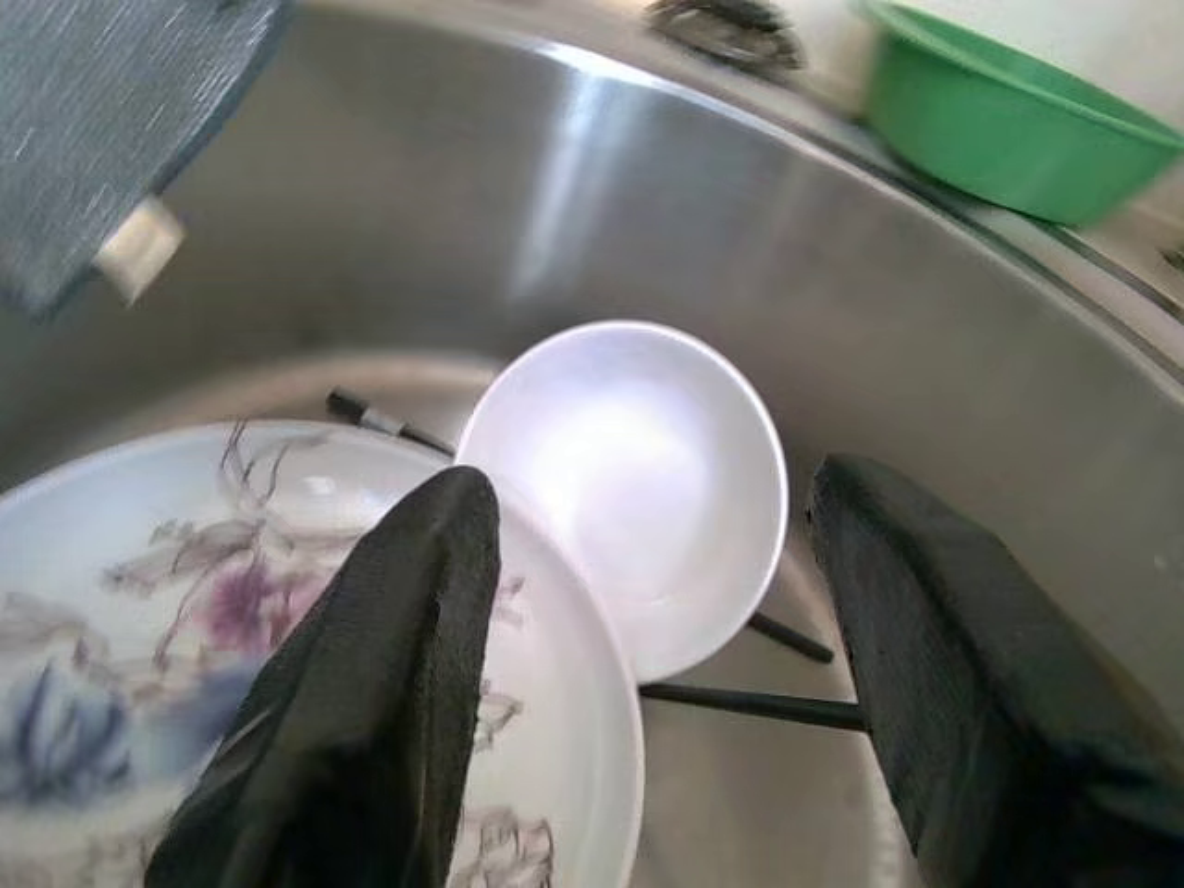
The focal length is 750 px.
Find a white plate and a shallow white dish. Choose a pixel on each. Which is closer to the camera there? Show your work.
White plate: at (161, 559), depth ≈ 21.8 cm
Shallow white dish: at (635, 443), depth ≈ 28.3 cm
Comparison: 21.8 < 28.3
Answer: white plate
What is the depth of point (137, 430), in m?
0.267
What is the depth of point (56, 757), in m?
0.180
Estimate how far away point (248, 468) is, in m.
0.240
